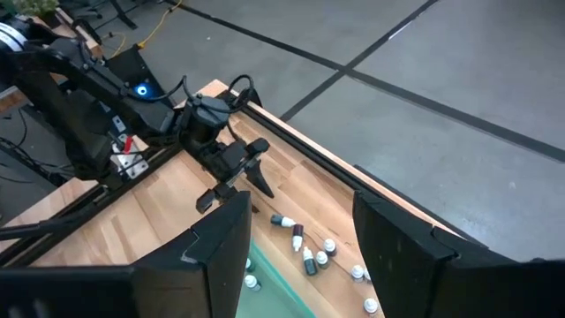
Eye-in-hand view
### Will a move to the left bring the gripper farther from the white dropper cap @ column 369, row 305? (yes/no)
Yes.

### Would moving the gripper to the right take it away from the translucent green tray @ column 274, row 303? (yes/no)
Yes.

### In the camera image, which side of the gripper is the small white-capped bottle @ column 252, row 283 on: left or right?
Left.

